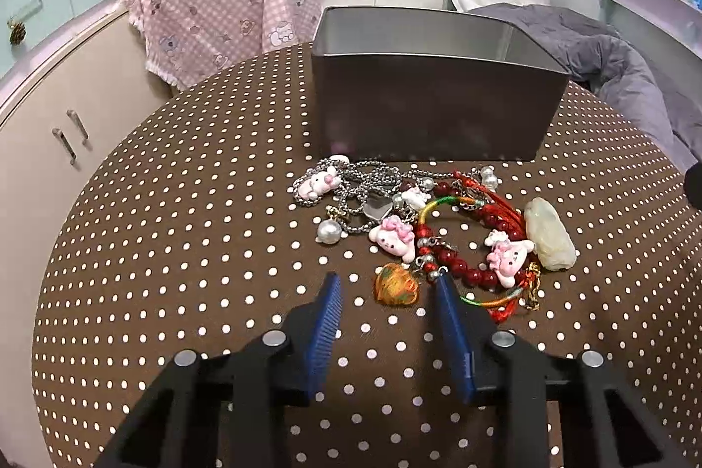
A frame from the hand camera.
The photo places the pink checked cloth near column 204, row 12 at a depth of 25.4 inches.
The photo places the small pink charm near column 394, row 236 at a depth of 5.4 inches.
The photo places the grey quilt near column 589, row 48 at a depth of 32.5 inches.
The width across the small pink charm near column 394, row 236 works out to 0.8 inches.
